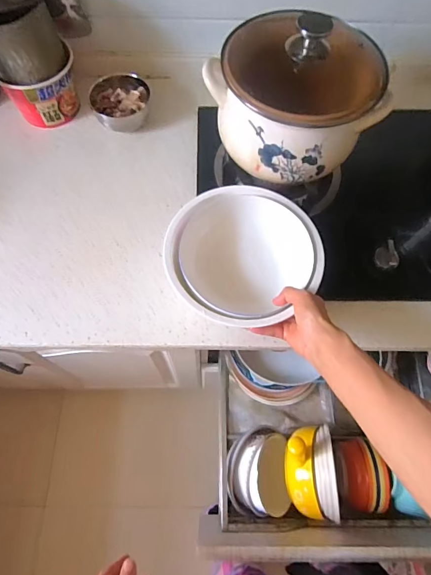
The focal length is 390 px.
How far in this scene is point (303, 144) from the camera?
0.536m

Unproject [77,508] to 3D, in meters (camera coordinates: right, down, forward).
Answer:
(-0.439, 0.699, 1.263)

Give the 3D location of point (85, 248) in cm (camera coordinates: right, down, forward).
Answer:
(-22.3, -6.9, 66.2)

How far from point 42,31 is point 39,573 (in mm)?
1406

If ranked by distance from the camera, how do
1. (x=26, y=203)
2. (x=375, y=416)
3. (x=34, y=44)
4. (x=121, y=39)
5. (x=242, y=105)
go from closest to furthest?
(x=375, y=416), (x=242, y=105), (x=34, y=44), (x=26, y=203), (x=121, y=39)

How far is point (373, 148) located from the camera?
3.084 feet

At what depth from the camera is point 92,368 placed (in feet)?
4.371

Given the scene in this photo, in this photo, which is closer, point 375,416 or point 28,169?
point 375,416

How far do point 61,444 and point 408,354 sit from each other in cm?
108.7

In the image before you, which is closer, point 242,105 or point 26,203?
point 242,105

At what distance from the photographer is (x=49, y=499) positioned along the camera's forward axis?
1244mm

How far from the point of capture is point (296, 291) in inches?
20.54

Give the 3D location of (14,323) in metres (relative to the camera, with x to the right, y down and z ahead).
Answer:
(-0.314, 0.056, 0.606)

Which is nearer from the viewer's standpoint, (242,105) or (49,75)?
(242,105)

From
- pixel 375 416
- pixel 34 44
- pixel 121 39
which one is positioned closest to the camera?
pixel 375 416

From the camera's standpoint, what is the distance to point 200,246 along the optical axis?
58.5 cm

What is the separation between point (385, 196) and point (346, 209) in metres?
0.096

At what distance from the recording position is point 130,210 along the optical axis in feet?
2.272

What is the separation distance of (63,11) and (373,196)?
0.768 metres

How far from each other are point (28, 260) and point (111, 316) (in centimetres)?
17.8

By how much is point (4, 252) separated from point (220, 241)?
1.209 feet

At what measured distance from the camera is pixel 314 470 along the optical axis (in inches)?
26.88

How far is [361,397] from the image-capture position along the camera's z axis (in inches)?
16.45
